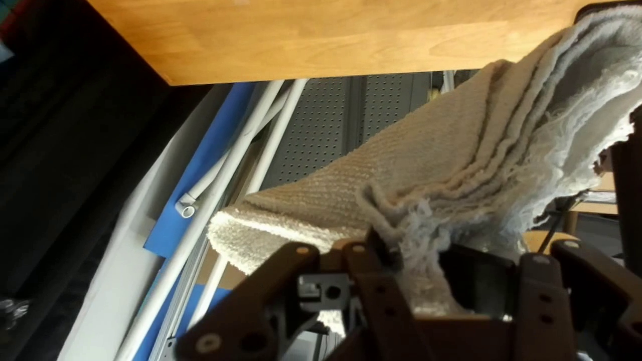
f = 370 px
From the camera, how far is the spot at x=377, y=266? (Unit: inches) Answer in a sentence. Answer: The spot at x=377, y=266 is at a depth of 4.6 in.
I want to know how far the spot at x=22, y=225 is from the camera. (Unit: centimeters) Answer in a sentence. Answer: From the lens, the spot at x=22, y=225 is about 58.7 cm away.
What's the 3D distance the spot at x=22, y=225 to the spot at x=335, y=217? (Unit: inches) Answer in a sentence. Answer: The distance separating the spot at x=22, y=225 and the spot at x=335, y=217 is roughly 25.5 in.
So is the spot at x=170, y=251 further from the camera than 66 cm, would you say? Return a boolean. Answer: true
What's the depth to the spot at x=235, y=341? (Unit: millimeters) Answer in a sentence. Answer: Measured from the camera, the spot at x=235, y=341 is 85 mm away.
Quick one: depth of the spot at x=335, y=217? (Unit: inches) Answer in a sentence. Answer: The spot at x=335, y=217 has a depth from the camera of 6.4 in.
